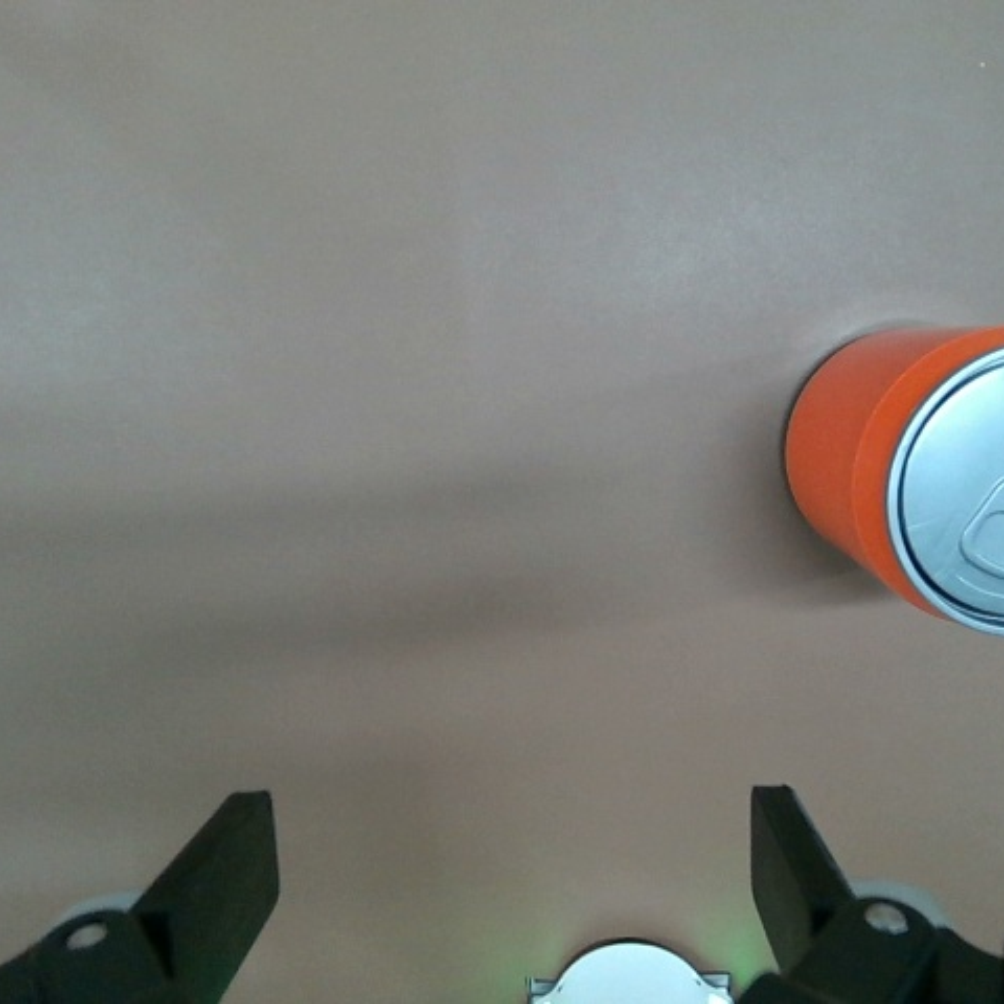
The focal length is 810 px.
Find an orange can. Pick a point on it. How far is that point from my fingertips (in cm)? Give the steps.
Where the fingertips would meet: at (514, 800), depth ≈ 16.4 cm
Orange can: at (1002, 471), depth ≈ 43.3 cm
Forward = object depth - fingertip depth = 43.3 - 16.4 = 26.9 cm
Right of the fingertips ≈ 24.5 cm
Down from the fingertips ≈ -7.8 cm
Distance = √(forward² + right² + down²) = √(26.9² + 24.5² + (-7.8)²) = 37.2 cm
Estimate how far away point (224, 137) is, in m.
0.602
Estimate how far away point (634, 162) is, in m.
0.596
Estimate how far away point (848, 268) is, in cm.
60.7
